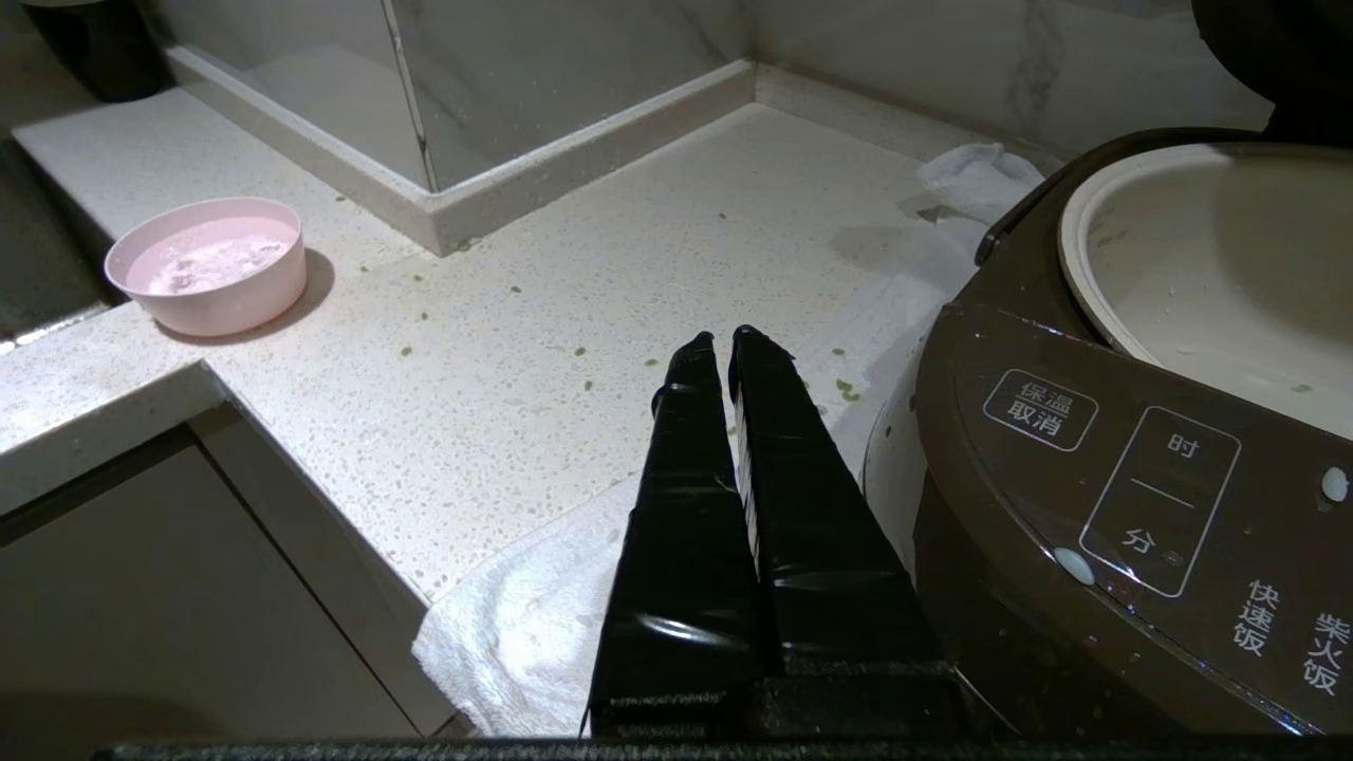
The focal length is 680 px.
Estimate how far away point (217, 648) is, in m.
0.586
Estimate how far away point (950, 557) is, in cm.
15.1
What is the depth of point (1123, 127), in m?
0.551
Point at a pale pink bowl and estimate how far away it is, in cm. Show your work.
Position in the image: (237, 304)
Edge pixels: (119, 287), (303, 250)
Span in the image = sqrt((303 - 119)^2 + (287 - 250)^2) = 188 px
Real span: about 11.7 cm
Depth = focal length * real span / span in the image = 680 * 11.7 / 188 = 42.3 cm
